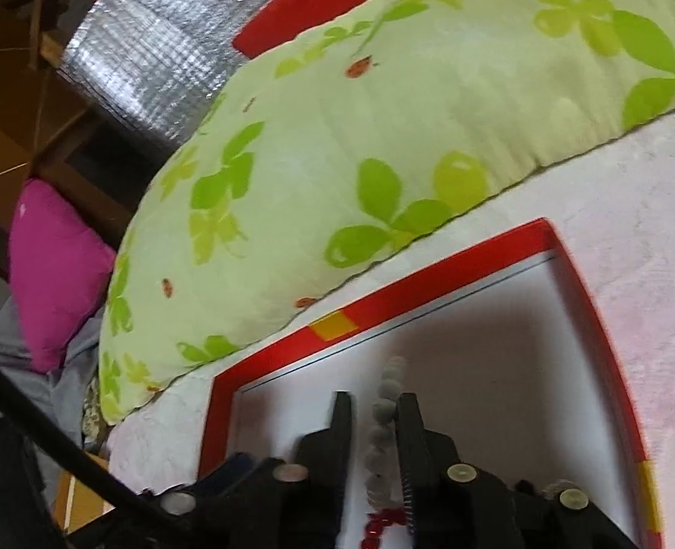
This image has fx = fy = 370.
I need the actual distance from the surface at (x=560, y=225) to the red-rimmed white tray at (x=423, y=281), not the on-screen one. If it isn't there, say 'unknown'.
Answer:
Around 87 millimetres.
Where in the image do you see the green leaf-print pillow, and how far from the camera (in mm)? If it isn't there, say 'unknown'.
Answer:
(x=423, y=113), 195 millimetres
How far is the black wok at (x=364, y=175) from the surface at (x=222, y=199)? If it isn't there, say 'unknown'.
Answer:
unknown
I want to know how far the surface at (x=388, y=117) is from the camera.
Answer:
That's 203 millimetres.
